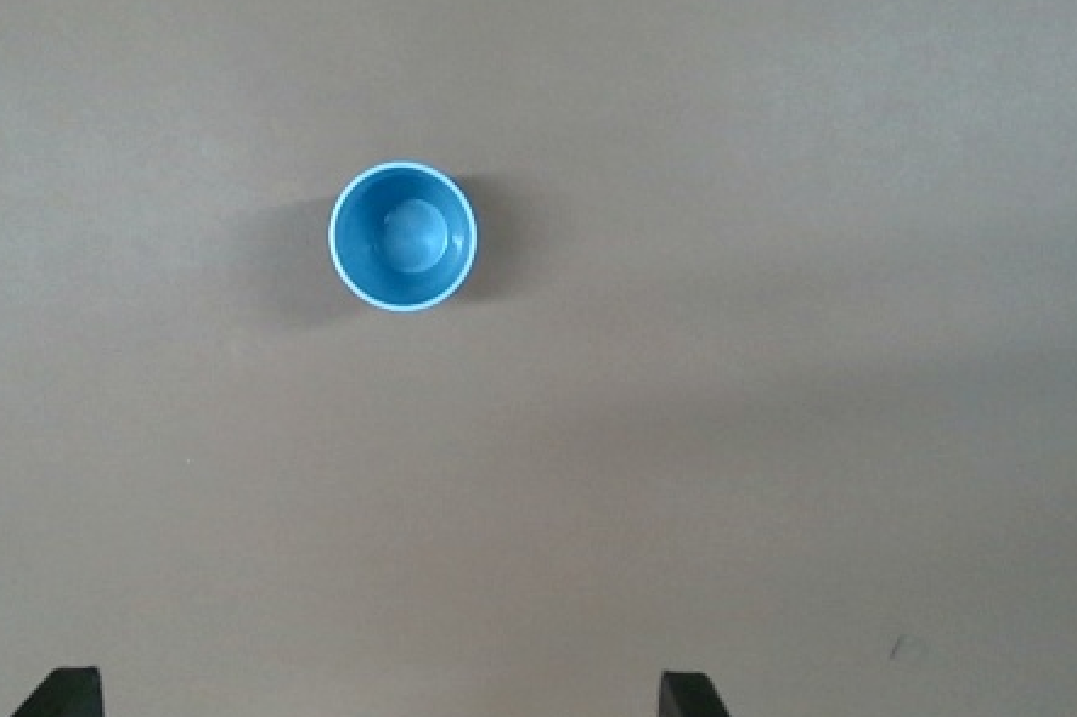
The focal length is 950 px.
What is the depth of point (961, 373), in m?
0.611
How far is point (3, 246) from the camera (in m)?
0.595
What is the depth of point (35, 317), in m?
0.601
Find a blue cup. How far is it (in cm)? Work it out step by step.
Location: (402, 222)
Edges: (329, 236), (475, 236)
Span in the image = 475 - 329 = 146 px
Physical span ≈ 8.3 cm
Depth = focal length · physical span / span in the image = 950 · 8.3 / 146 = 54.0 cm
